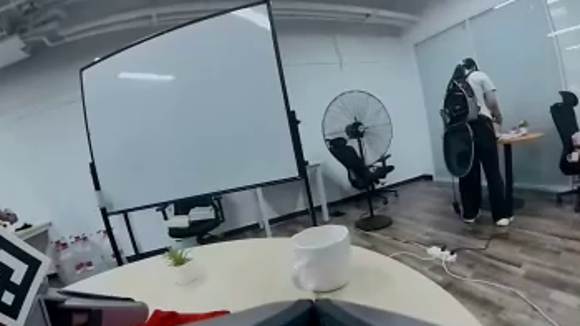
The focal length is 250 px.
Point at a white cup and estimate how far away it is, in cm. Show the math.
Position in the image: (319, 249)
Edges: (294, 258), (348, 258)
Apparent size = 348 - 294 = 54 px
Actual size ≈ 8.7 cm
Distance = focal length * actual size / apparent size = 250 * 8.7 / 54 = 40.3 cm
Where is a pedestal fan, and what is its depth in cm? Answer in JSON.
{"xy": [357, 124], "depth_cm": 249.3}
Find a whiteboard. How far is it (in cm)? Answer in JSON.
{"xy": [186, 110], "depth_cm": 112.9}
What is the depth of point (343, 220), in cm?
295.3
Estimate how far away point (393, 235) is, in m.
2.274
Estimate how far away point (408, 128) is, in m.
4.009
